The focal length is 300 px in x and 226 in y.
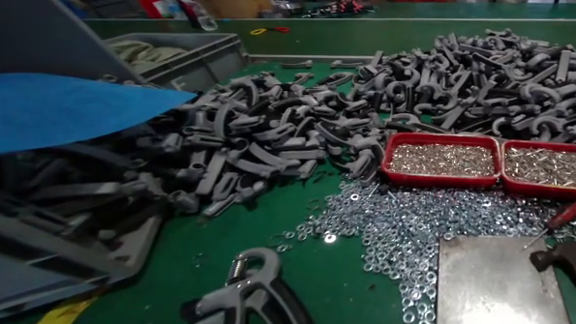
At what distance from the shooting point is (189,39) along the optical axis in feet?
4.001

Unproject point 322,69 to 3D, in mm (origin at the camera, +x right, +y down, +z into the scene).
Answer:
(86, -404, 1026)

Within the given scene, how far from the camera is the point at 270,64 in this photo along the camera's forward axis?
1111mm

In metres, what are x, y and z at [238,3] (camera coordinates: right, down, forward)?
(-0.293, -1.115, 1.702)

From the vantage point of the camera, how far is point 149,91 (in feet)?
2.182

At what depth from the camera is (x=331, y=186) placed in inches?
23.75

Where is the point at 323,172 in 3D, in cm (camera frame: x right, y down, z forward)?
(6.3, 2.8, 63.9)

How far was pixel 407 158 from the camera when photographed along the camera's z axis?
0.540m

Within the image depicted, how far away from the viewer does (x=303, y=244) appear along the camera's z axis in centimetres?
53.5

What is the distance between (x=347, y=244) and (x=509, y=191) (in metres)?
0.269

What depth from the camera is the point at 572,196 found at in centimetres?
36.9

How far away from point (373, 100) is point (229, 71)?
24.45 inches

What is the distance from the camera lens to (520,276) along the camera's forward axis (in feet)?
1.156

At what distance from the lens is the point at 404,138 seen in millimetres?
545
